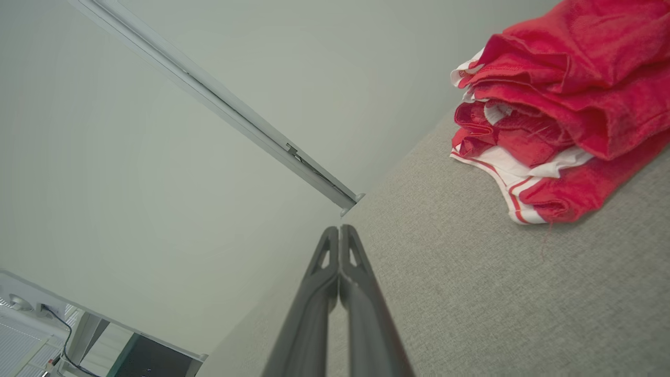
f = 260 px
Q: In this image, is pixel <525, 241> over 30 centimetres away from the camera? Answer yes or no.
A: No
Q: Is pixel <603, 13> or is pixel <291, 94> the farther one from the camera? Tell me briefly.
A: For pixel <603, 13> versus pixel <291, 94>, the deeper object is pixel <291, 94>.
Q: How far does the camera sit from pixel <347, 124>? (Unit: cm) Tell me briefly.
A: By my estimate, pixel <347, 124> is 71.8 centimetres from the camera.
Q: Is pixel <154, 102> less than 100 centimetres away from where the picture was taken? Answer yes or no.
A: Yes
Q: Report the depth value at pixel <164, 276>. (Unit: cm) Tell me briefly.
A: By my estimate, pixel <164, 276> is 93.9 centimetres from the camera.
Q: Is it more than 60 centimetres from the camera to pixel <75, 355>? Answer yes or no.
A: Yes
